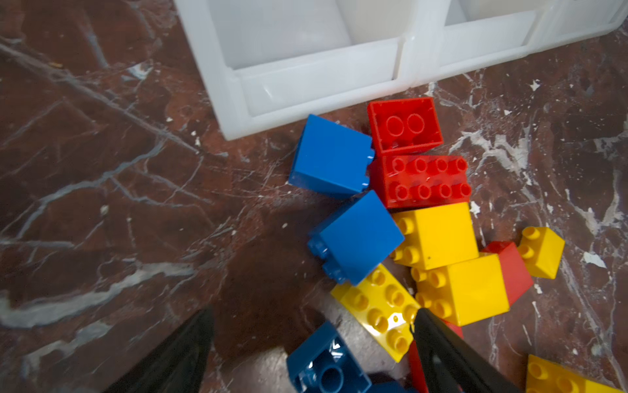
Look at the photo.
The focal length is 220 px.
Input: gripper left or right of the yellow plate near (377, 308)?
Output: left
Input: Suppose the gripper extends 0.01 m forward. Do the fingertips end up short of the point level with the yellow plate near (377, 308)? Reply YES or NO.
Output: YES
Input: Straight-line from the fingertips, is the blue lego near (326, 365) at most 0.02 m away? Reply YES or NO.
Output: NO
